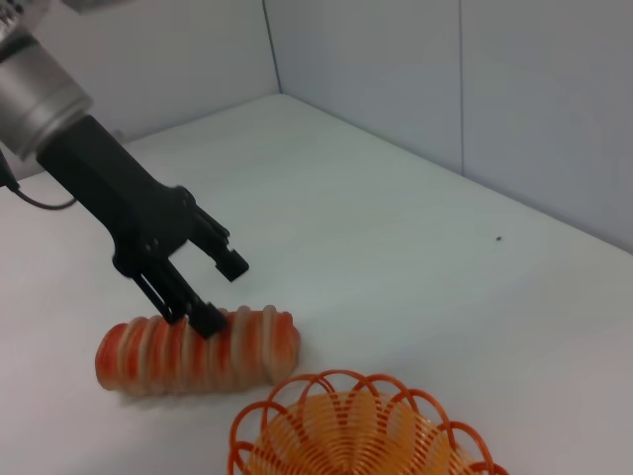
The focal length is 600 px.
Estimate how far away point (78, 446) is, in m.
0.447
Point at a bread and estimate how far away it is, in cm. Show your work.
Position in the image: (189, 350)
Endpoints: (95, 364), (300, 342)
Apparent size = sqrt((300 - 95)^2 + (364 - 342)^2) = 206 px
Physical size ≈ 15.6 cm
Depth = focal length * physical size / apparent size = 600 * 15.6 / 206 = 45.4 cm
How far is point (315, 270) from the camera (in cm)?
57.3
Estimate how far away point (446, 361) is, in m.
0.449
